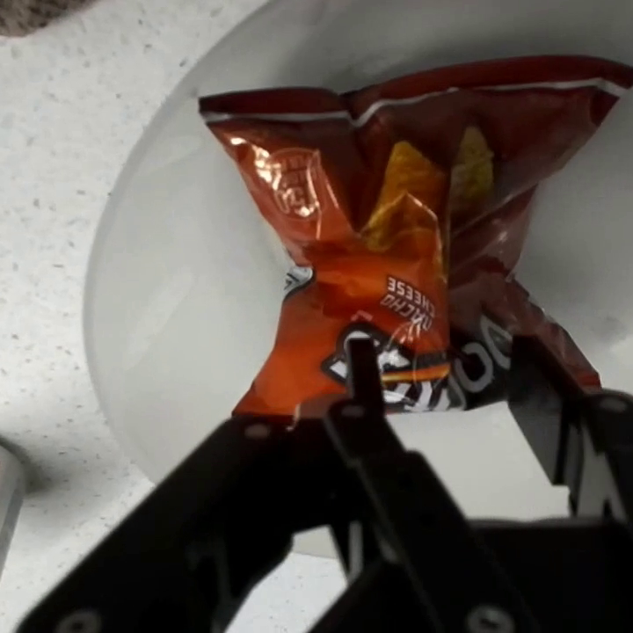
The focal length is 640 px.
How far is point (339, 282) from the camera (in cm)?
17.1
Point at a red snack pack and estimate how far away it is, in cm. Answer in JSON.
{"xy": [396, 168], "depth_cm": 16.7}
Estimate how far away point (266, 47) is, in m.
0.20
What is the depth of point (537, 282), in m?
0.26
